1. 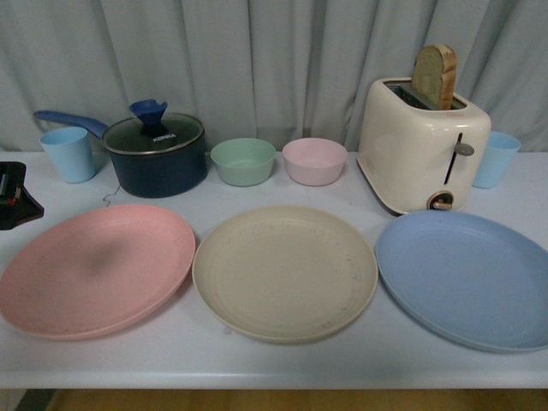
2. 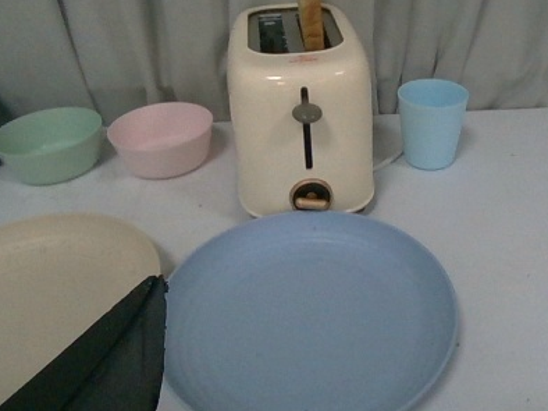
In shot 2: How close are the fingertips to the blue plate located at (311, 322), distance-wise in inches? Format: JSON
{"value_in": 13.7}

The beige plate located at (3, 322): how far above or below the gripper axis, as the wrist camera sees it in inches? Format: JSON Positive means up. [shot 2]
{"up_in": -10.4}

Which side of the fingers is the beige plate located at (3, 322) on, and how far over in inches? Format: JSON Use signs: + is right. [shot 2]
{"right_in": -10.4}

